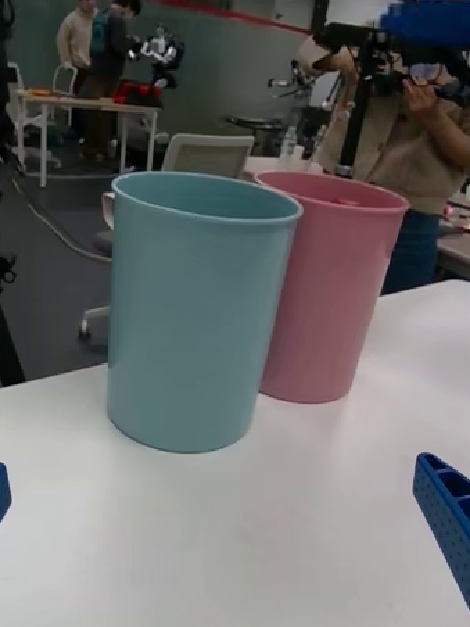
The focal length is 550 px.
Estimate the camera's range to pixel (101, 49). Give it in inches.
Roughly 156.7 inches
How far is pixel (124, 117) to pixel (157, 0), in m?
Roughly 1.422 meters
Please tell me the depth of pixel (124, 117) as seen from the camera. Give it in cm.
Roughly 452.4 centimeters
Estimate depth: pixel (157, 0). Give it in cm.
Roughly 508.3 centimeters
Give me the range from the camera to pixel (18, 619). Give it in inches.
Roughly 11.6 inches
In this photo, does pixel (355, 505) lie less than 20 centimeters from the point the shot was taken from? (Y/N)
N
